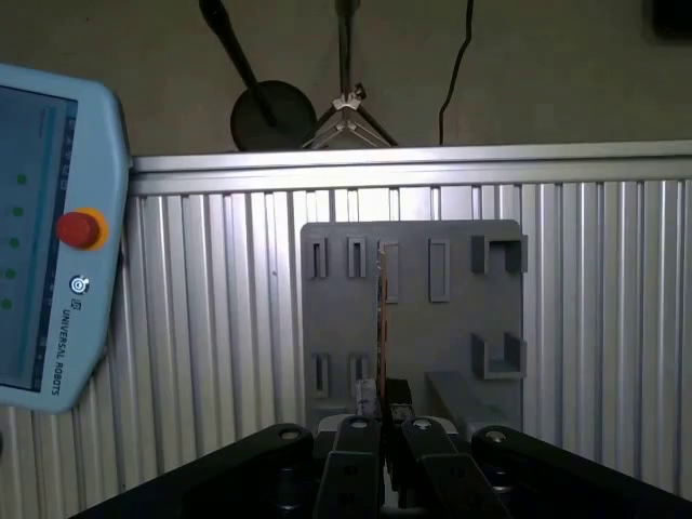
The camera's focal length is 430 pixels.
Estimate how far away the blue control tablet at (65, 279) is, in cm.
37.2
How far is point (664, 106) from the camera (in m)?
1.239
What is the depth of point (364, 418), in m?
0.122
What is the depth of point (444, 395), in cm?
35.0
